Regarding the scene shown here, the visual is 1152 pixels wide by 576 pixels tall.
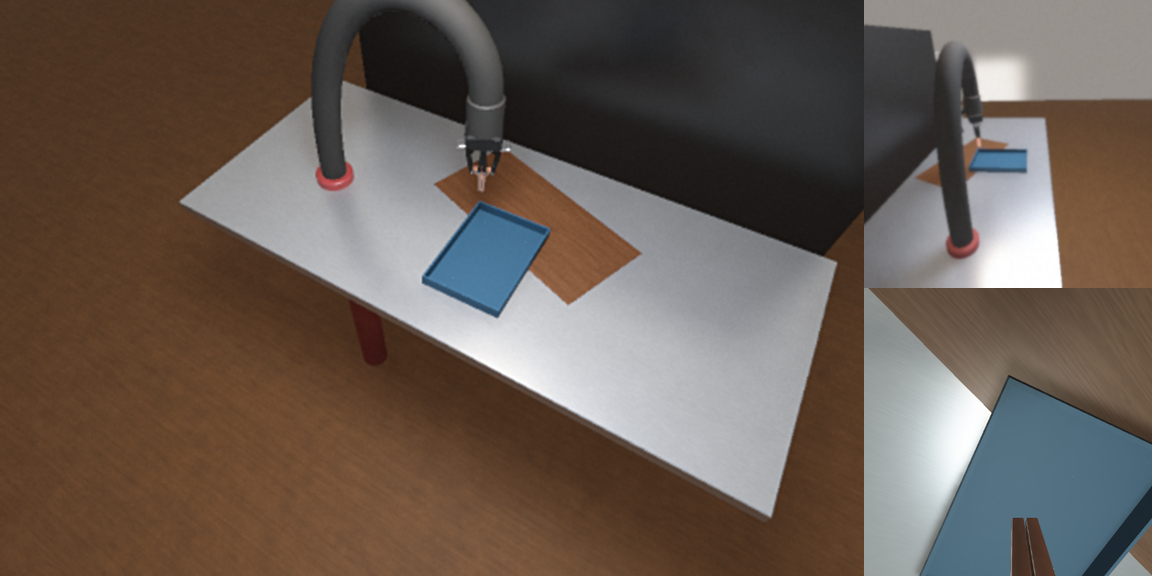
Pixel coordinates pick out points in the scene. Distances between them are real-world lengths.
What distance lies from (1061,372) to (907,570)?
26.5 cm

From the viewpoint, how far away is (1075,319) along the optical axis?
17.5 cm

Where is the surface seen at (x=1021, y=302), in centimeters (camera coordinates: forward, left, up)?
(17.1, -0.9, 9.4)

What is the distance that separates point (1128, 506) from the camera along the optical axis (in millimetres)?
227

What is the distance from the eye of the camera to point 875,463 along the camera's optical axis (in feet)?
0.68

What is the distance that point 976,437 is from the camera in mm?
203

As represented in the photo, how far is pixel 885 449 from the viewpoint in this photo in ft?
0.67

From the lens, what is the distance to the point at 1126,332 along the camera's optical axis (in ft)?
0.59

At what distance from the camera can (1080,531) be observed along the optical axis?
23.5 centimetres

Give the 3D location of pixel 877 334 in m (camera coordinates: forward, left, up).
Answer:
(0.175, 0.099, 0.074)

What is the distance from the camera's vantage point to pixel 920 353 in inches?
7.09

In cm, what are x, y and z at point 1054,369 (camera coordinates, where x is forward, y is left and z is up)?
(18.6, -3.7, 5.0)

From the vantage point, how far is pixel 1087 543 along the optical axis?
0.24 m
